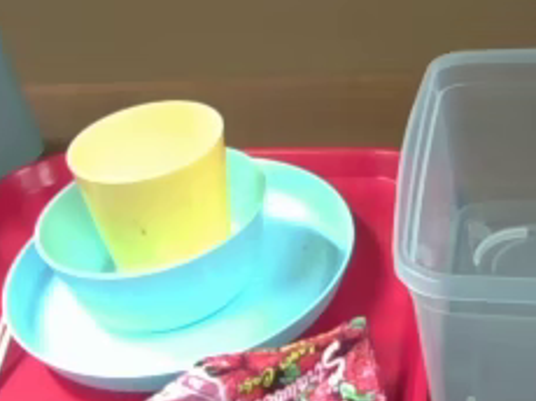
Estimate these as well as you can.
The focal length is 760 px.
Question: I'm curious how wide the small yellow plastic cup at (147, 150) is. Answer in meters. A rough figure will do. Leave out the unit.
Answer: 0.07

